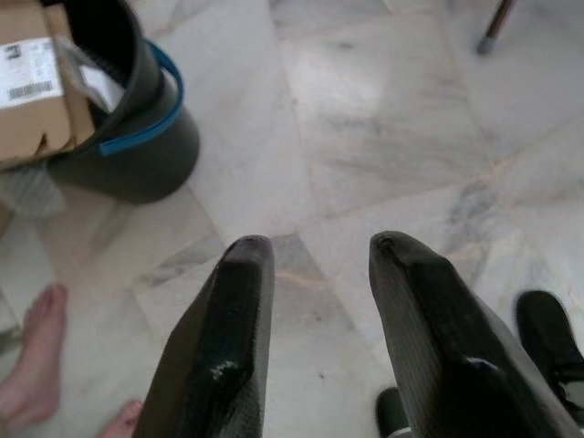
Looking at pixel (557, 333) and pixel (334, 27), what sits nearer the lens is pixel (557, 333).
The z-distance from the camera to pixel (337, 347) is 64.3 cm.
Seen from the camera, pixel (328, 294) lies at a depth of 66.4 cm.
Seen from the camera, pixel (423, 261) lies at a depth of 7.4 cm.
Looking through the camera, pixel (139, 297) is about 73.9 cm away.
